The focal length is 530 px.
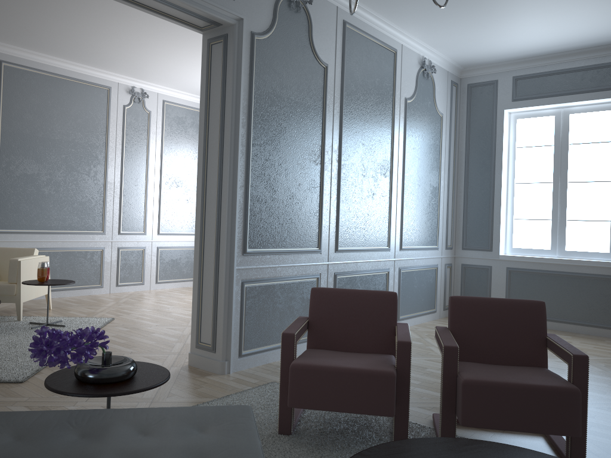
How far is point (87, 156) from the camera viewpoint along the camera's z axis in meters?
6.38

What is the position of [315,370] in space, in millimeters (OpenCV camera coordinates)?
(41, 630, 2217)

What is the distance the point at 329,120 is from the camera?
4.06 metres

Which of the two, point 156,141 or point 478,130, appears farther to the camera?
point 156,141

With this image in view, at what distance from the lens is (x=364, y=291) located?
2.71m

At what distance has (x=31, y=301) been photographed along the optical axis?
582 cm

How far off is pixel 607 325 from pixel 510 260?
1.05m

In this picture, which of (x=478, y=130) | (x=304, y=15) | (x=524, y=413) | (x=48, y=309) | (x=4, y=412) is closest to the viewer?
(x=4, y=412)

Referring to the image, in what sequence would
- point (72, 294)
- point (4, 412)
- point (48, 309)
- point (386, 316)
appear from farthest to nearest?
point (72, 294), point (48, 309), point (386, 316), point (4, 412)

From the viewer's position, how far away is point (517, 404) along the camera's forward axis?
2052 millimetres

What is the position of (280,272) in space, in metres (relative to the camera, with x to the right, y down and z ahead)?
(-0.17, 0.36, 3.67)

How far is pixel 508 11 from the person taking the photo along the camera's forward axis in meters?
4.30

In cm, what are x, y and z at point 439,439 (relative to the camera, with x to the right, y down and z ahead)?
(45, 74, 179)

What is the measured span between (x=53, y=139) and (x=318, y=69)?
3664 mm

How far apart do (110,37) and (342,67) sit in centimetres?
255

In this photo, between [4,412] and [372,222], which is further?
[372,222]

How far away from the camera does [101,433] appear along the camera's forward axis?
1429mm

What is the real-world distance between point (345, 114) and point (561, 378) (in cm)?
265

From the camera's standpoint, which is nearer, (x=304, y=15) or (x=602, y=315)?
(x=304, y=15)

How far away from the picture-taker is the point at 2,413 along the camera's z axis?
154 cm

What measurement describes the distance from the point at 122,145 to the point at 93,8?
2.41m

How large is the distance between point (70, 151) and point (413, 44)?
4061 millimetres

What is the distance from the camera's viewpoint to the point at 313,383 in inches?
87.1
